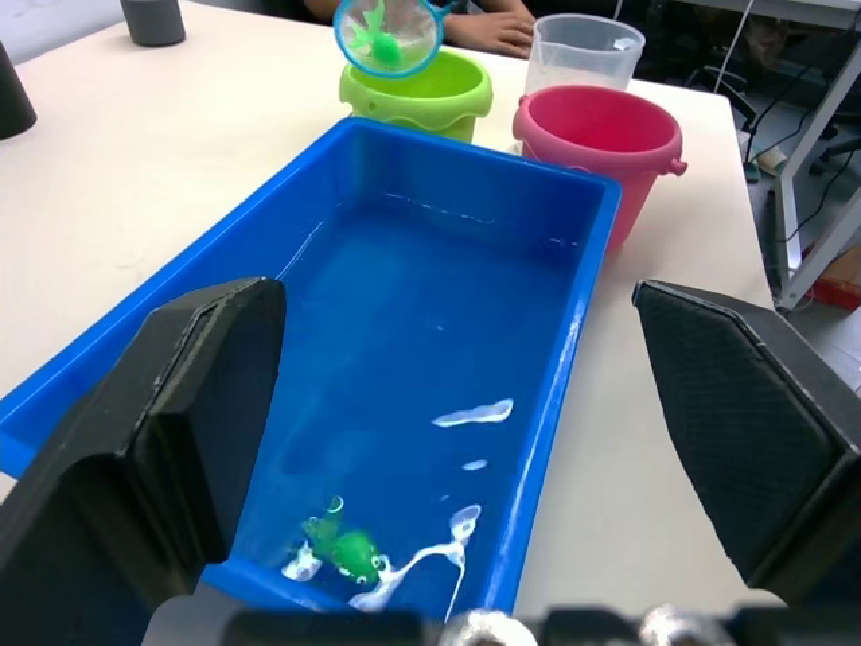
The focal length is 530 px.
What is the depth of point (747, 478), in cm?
6.7
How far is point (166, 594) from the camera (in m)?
0.064
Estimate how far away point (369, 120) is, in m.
0.337
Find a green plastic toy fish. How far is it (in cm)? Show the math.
Position in the image: (351, 551)
Endpoints: (326, 560), (364, 533)
Size in pixels = √((364 − 326)² + (560 − 533)²) = 47 px
True size ≈ 1.6 cm
Depth = focal length × true size / size in pixels = 530 × 1.6 / 47 = 18.0 cm
